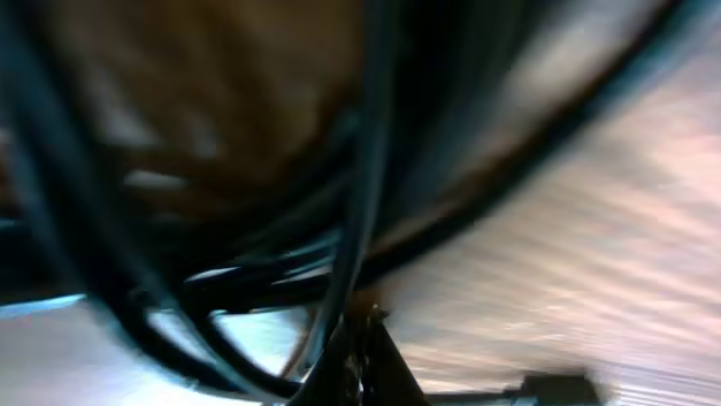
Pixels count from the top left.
camera to the spot at 695,305 distance pls
Options: 11 inches | 19 inches | 7 inches | 4 inches
Answer: 4 inches
Estimate the camera's range to the spot at 109,284.
Options: 5 inches | 9 inches | 3 inches
Answer: 3 inches
Say the depth of the spot at 415,367.
Options: 8 inches | 4 inches
Answer: 4 inches
Depth reading at the spot at 211,350?
Options: 1 inch | 4 inches | 2 inches
Answer: 4 inches
How long would a straight line from the spot at 211,350 to the spot at 415,367 be?
Options: 1 inch | 4 inches | 8 inches | 2 inches
Answer: 2 inches
More than 1.7 inches between the camera and the spot at 200,168?
Options: No | Yes
Answer: Yes
